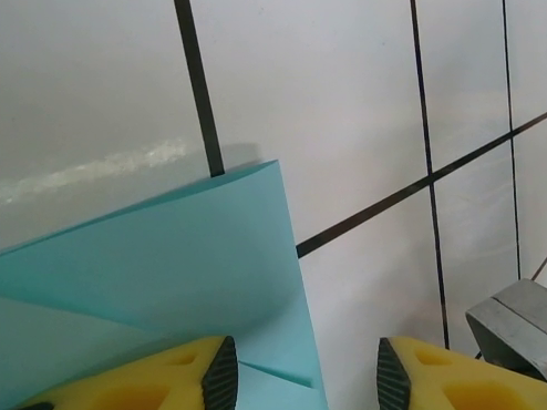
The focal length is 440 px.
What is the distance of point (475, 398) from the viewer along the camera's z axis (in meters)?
0.070

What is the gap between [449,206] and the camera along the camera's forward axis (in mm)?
183

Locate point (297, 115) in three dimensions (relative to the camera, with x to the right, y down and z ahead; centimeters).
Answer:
(0.6, -2.4, 11.7)

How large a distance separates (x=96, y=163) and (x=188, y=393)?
43 mm

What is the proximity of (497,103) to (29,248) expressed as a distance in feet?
0.728

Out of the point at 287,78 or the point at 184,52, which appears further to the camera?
the point at 287,78

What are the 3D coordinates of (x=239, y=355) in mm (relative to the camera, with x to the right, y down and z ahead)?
(-8, 35, 104)

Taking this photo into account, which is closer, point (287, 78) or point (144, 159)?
point (144, 159)

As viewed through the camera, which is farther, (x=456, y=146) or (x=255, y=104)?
(x=456, y=146)

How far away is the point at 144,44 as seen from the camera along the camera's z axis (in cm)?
8.6

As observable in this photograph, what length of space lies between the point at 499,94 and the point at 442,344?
132mm

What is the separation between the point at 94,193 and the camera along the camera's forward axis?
0.268 feet

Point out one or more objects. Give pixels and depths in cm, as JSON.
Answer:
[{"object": "paper", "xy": [169, 272], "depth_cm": 9.0}]

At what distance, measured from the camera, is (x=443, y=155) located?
17.8 cm

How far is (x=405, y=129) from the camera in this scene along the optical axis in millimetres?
156

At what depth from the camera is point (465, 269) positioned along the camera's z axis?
0.200m

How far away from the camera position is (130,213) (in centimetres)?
8.5

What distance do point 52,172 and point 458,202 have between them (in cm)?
16.6
